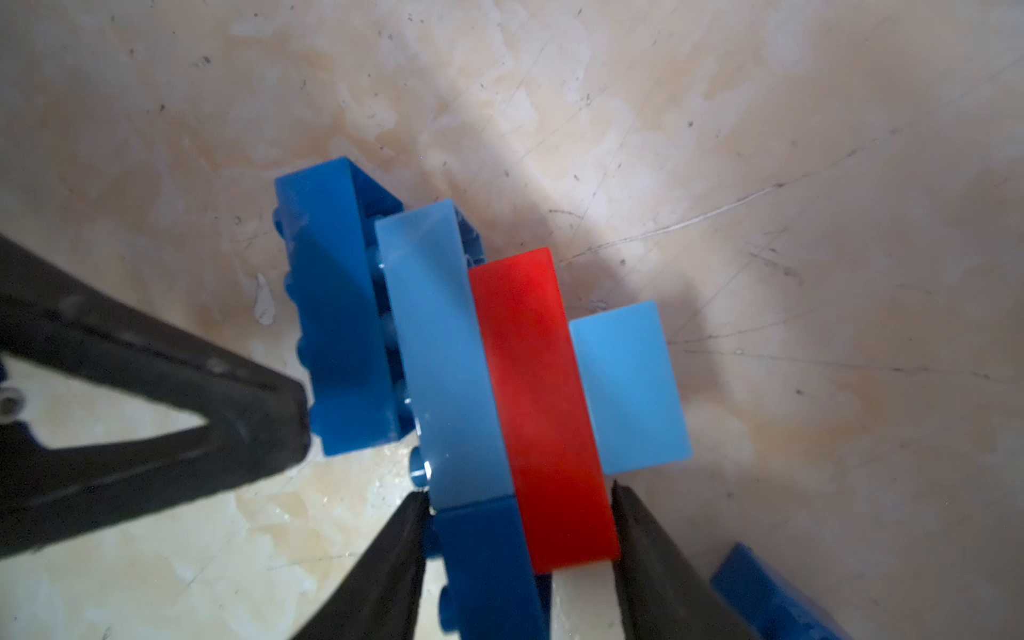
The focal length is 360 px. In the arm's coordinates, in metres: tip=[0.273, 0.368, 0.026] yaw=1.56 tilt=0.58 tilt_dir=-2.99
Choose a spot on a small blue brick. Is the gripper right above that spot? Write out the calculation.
Small blue brick: at (492, 594)
Going straight down, the gripper lands at: (517, 520)
Gap right in the image ≈ -0.003 m
Gap up in the image ≈ -0.006 m
Image right, in the arm's axes = (cos(yaw), sin(yaw)) = (cos(1.56), sin(1.56)) = (0.011, 1.000)
Image up, in the arm's axes = (-sin(yaw), cos(yaw)) = (-1.000, 0.011)
Move = gap right · image right + gap up · image up = -0.003 · (0.011, 1.000) + (-0.006) · (-1.000, 0.011) = (0.006, -0.003) m
Goal = tip + move = (0.273, 0.368) + (0.006, -0.003) = (0.279, 0.365) m
Length of the move = √(0.006² + (-0.003)²) = 0.007 m
Lined up (within 0.02 m)? 0.007 < 0.02, so yes
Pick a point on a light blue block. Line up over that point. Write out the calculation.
Light blue block: at (634, 405)
Going straight down, the gripper lands at: (517, 520)
Gap right in the image ≈ 0.028 m
Gap up in the image ≈ 0.031 m
Image right, in the arm's axes = (cos(yaw), sin(yaw)) = (cos(1.56), sin(1.56)) = (0.011, 1.000)
Image up, in the arm's axes = (-sin(yaw), cos(yaw)) = (-1.000, 0.011)
Move = gap right · image right + gap up · image up = 0.028 · (0.011, 1.000) + 0.031 · (-1.000, 0.011) = (-0.031, 0.028) m
Goal = tip + move = (0.273, 0.368) + (-0.031, 0.028) = (0.242, 0.396) m
Length of the move = √((-0.031)² + 0.028²) = 0.042 m
Lined up before the move (within 0.02 m)? 0.042 ≥ 0.02, so no
